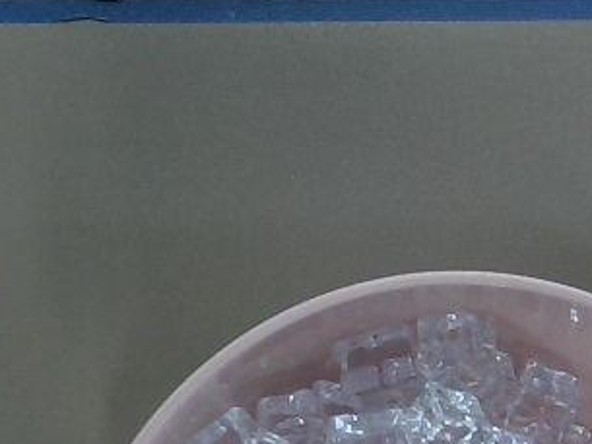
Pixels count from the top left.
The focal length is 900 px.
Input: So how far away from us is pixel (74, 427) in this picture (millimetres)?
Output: 328 millimetres
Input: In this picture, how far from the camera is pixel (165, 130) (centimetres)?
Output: 33.8 centimetres
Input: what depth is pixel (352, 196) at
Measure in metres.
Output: 0.332 metres
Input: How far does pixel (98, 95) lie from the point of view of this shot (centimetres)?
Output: 34.1 centimetres
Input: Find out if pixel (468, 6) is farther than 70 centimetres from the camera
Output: No
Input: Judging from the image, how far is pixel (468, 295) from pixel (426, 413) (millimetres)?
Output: 51 millimetres
